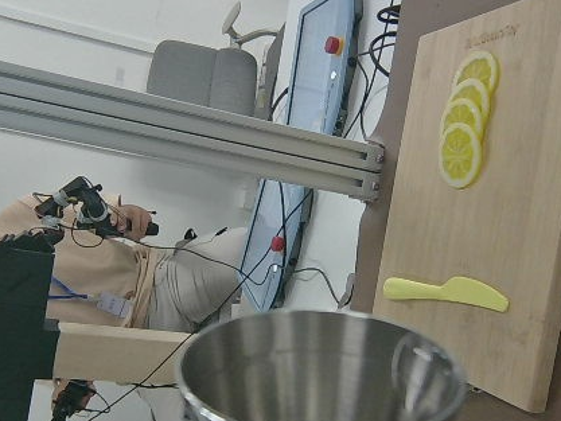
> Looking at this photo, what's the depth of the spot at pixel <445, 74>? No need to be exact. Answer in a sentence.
I'd estimate 63 centimeters.
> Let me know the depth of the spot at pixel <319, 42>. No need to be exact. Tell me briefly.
Around 119 centimeters.
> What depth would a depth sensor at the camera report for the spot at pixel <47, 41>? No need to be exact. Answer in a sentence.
I'd say 245 centimeters.
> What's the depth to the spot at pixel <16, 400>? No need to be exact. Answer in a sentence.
The camera is 119 centimeters from the spot at pixel <16, 400>.
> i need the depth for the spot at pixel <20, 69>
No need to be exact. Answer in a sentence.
The depth is 59 centimeters.
